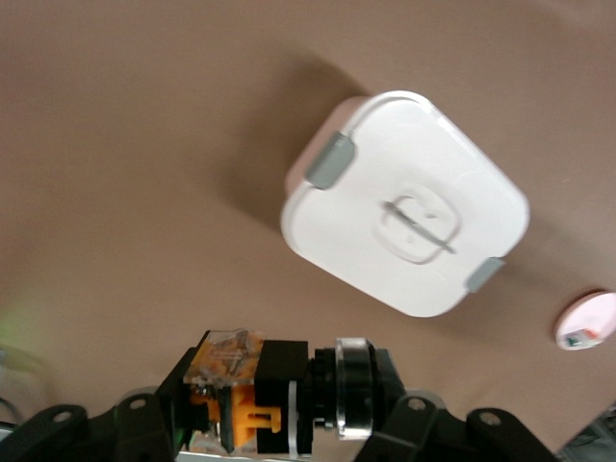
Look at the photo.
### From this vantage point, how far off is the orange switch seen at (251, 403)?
approximately 11.9 centimetres

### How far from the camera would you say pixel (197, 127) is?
approximately 52.0 centimetres

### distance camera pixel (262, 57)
approximately 49.5 centimetres

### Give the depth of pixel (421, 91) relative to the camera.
approximately 56.6 centimetres

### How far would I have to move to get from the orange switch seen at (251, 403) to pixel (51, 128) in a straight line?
approximately 51.7 centimetres

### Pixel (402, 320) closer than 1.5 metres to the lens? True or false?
true

